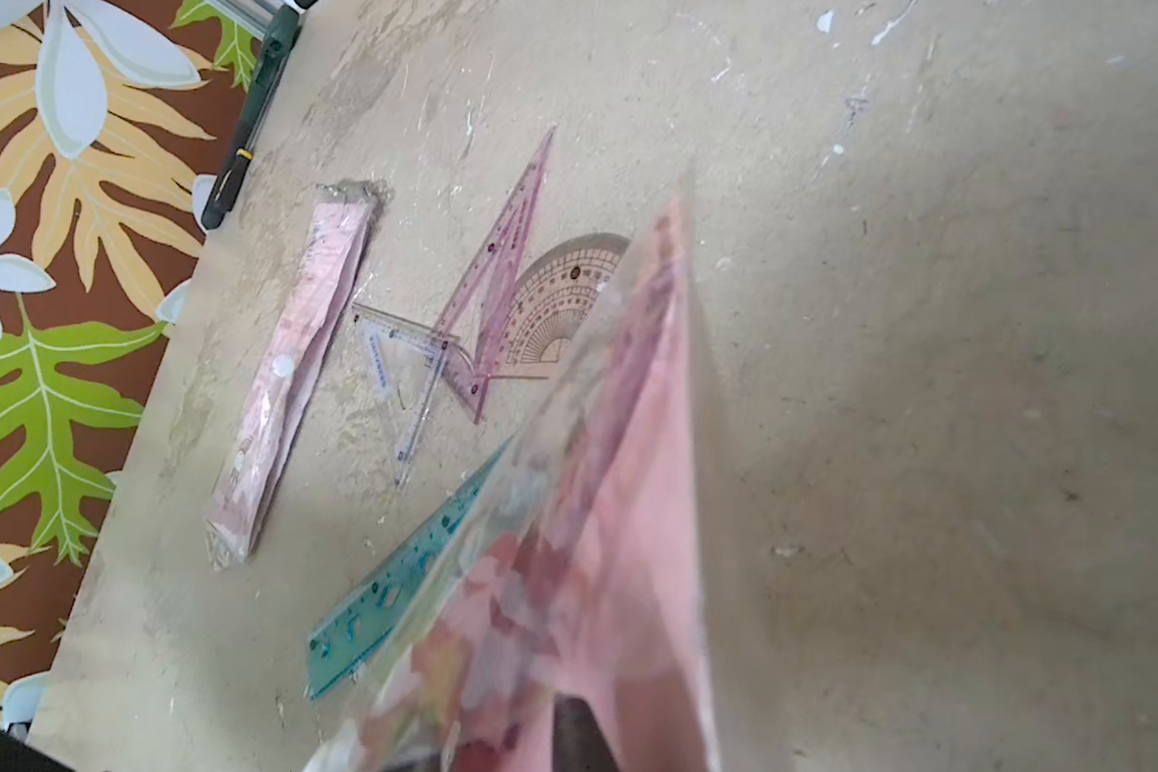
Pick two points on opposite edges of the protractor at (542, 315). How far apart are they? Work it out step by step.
Physical size: about 6.5 cm
Opposite edges: (504, 376), (594, 233)
Size in the image = sqrt((594 - 504)^2 + (376 - 233)^2) = 169 px
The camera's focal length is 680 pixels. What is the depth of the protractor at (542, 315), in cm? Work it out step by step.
Depth = focal length * physical size / size in the image = 680 * 6.5 / 169 = 26.2 cm
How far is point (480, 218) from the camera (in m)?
0.33
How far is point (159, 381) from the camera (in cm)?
65.4
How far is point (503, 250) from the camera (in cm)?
30.8
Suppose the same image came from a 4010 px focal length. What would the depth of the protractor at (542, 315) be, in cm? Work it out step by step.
Depth = focal length * physical size / size in the image = 4010 * 6.5 / 169 = 154.2 cm
